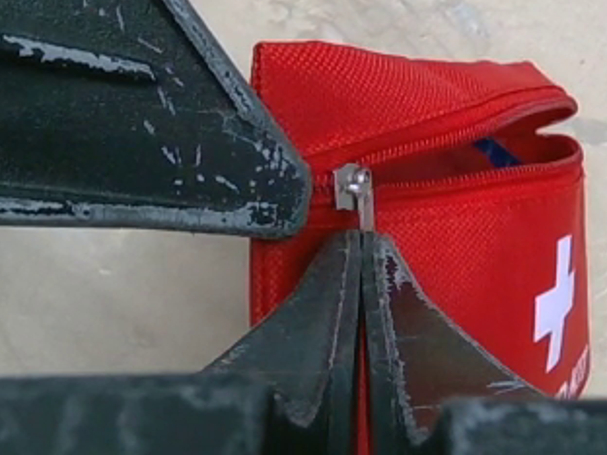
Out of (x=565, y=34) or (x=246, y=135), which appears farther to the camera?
(x=565, y=34)

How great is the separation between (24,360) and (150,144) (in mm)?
201

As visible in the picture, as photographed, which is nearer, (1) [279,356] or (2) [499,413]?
(2) [499,413]

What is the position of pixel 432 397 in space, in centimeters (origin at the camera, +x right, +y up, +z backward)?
(1.2, -1.6, -7.3)

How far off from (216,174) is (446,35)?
25.0 centimetres

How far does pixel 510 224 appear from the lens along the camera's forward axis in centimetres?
18.0

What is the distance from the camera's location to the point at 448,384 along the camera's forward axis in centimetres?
7.8

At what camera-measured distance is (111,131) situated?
117 millimetres

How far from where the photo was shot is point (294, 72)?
14.6 centimetres

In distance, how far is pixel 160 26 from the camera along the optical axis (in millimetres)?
117

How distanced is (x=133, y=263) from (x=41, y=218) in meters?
0.20

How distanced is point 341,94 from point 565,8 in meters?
0.25

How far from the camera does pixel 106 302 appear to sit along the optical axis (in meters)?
0.30

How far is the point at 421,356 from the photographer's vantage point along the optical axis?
0.281ft

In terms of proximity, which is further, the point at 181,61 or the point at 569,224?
the point at 569,224

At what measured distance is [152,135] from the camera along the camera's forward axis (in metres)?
0.12

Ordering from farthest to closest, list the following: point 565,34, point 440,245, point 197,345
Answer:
point 565,34 → point 197,345 → point 440,245

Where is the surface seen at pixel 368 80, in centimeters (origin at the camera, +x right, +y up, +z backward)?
(1.3, 3.0, -15.4)

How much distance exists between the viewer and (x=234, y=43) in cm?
33.8

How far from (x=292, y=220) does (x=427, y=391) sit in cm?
6.2

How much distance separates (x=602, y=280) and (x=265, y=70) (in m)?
0.23

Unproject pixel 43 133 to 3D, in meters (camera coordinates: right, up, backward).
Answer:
(-0.037, 0.014, -0.112)

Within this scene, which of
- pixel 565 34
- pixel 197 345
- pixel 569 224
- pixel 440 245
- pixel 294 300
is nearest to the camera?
pixel 294 300
